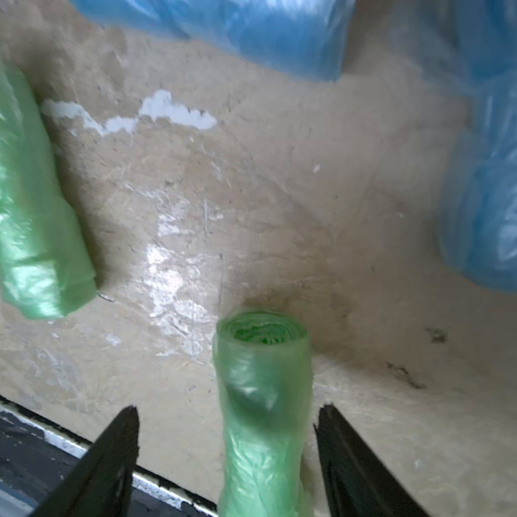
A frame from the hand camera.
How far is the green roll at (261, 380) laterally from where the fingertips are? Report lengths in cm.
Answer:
About 1.2 cm to the right, I think.
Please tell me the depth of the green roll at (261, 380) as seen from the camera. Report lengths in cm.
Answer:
The camera is 10.6 cm from the green roll at (261, 380).
